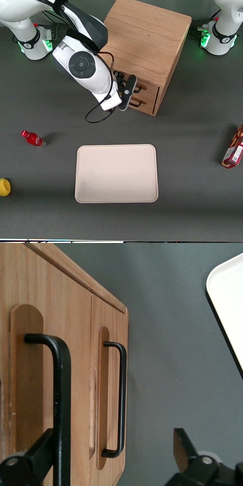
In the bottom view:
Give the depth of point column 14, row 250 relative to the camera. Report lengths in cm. 13.3 cm
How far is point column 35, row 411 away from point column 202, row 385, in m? 0.305 m
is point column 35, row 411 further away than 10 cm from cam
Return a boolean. true
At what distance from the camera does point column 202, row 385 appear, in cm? 36.3 cm
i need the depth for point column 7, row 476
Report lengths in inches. 3.4 in
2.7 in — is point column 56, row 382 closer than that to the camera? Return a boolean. false
